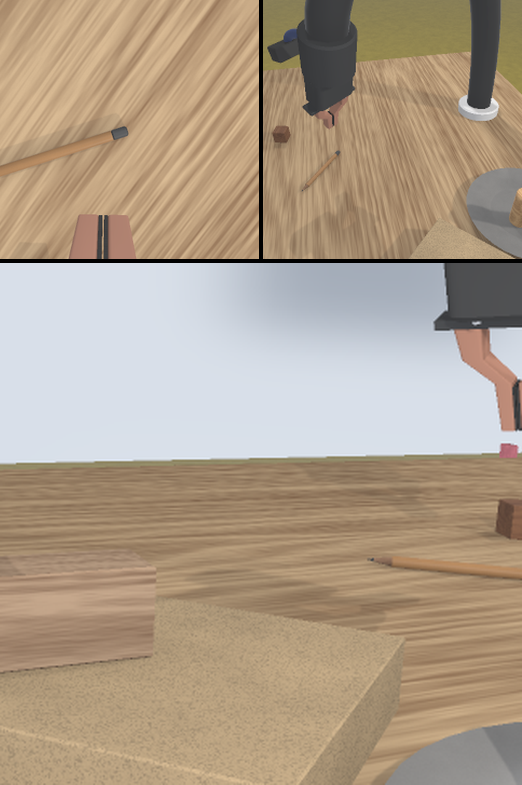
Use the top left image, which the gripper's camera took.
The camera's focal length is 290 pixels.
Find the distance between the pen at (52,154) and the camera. approximately 198 mm
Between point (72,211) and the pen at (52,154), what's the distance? approximately 48 mm
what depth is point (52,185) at approximately 208 mm
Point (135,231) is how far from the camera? approximately 225 mm
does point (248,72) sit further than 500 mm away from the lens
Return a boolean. false
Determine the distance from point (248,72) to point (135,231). approximately 147 mm
